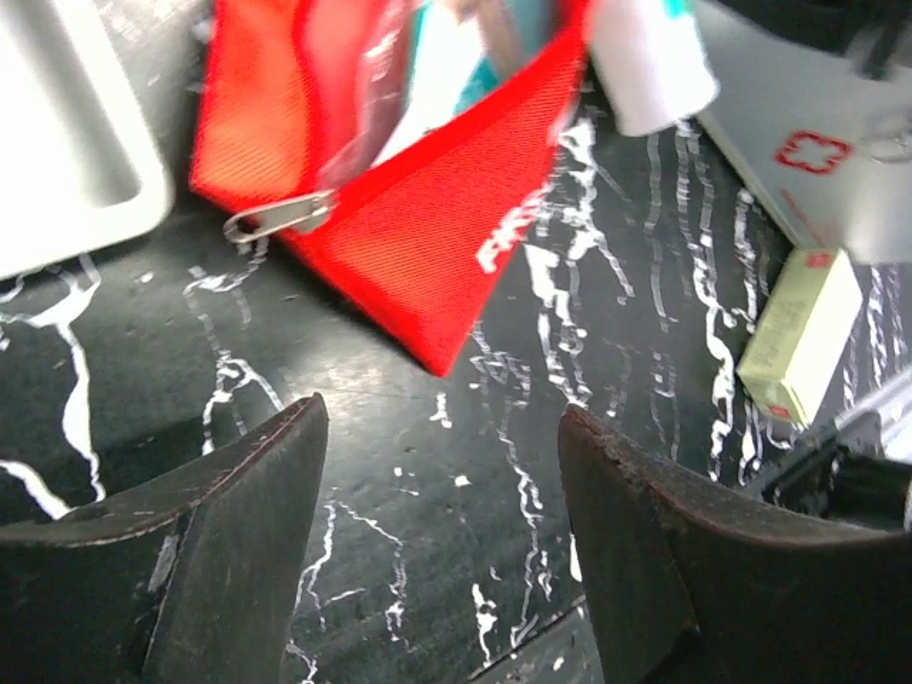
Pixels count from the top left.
does the gripper need to shift left to line up with the grey tray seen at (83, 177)
[A] Yes [B] No
Answer: [A]
Tell me the sideways offset of the red pouch relative to the end effector.
Answer: Left by 0.007 m.
How far does the hand have to reach forward to get level with the red pouch?
[A] 0.135 m [B] 0.067 m [C] 0.271 m
Answer: [B]
Report the depth value at the grey tray.
[A] 0.160 m [B] 0.282 m
Answer: [A]
